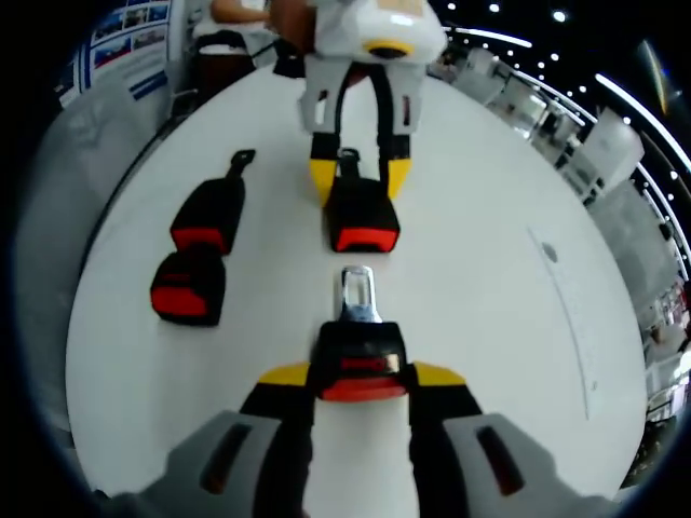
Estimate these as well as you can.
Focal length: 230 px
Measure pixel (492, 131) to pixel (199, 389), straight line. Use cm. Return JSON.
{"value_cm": 86.3}
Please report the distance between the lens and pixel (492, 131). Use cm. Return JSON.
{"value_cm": 53.8}
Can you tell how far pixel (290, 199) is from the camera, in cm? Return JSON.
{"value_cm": 19.9}
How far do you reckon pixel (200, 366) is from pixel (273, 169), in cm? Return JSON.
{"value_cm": 20.0}
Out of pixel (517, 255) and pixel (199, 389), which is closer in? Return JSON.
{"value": "pixel (199, 389)"}
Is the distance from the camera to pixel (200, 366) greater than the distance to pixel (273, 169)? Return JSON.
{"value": false}
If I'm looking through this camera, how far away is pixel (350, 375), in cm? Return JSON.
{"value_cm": 10.5}
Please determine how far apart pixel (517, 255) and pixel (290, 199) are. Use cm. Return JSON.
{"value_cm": 25.8}
